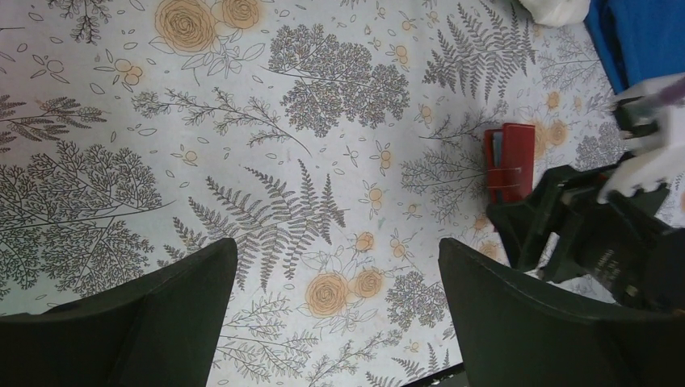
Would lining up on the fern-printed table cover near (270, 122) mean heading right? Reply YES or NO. NO
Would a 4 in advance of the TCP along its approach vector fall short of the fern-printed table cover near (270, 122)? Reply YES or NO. YES
